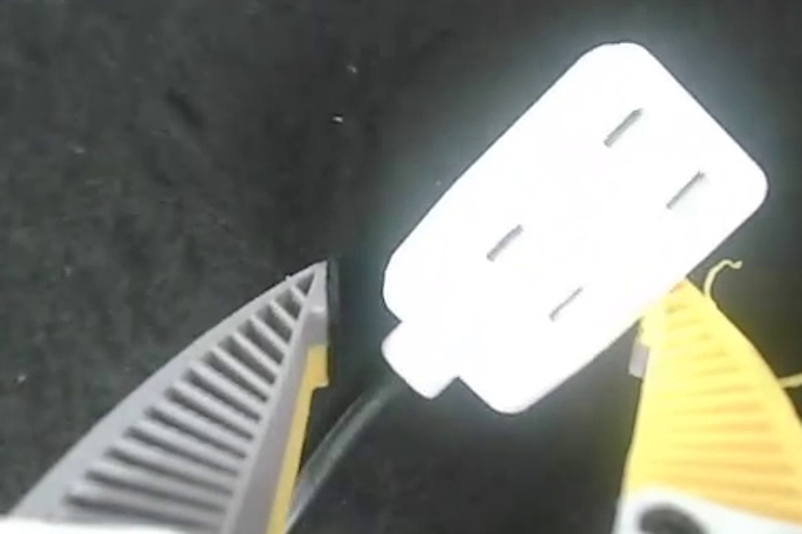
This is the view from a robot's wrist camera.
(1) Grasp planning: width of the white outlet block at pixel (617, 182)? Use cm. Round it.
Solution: 3 cm
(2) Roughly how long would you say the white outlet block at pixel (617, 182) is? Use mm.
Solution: 57 mm
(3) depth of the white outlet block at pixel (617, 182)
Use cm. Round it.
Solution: 10 cm
